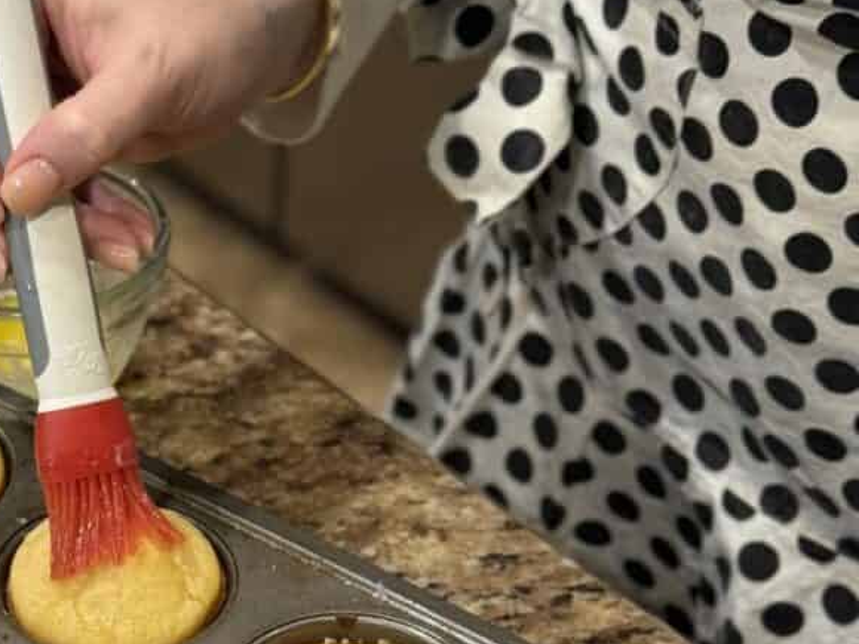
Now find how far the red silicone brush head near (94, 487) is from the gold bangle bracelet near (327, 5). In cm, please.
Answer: Looks like 20.3 cm.
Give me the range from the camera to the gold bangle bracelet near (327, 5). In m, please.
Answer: About 0.951 m.
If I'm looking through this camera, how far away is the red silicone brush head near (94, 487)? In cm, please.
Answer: About 86.6 cm from the camera.
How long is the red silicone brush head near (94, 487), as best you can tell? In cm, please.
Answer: close to 4.9 cm
